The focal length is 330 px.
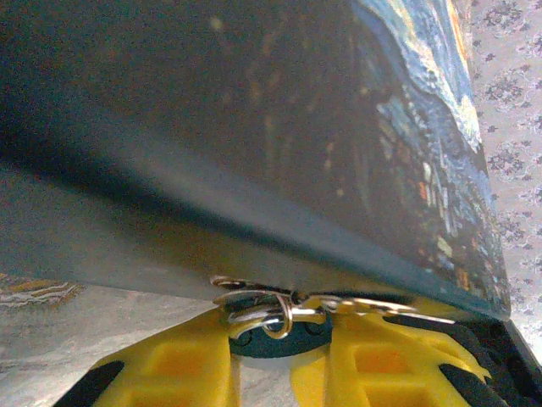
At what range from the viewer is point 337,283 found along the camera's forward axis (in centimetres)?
6.4

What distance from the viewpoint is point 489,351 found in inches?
5.57

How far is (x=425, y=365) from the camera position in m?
0.062

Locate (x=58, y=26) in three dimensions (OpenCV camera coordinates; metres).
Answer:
(-0.021, -0.017, 0.031)

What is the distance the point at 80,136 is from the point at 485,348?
6.72 inches

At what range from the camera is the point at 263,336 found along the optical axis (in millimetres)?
82

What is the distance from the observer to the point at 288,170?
0.150ft

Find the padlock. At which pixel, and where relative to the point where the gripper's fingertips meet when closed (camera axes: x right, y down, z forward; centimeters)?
[271, 342], offset (-0.2, -0.1, -1.1)

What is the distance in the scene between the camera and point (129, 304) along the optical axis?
0.372 feet

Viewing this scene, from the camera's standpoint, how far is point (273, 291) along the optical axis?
0.079 meters

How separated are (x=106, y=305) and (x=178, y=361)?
51mm

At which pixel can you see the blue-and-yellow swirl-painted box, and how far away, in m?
(279, 127), 0.046 m

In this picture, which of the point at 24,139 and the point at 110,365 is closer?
the point at 24,139

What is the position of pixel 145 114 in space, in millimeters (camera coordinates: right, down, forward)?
(-13, -9, 34)

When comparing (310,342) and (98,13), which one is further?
(310,342)

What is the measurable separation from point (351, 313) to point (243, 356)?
0.094 ft

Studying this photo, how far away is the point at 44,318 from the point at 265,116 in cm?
9.4

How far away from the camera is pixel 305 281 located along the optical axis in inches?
2.53
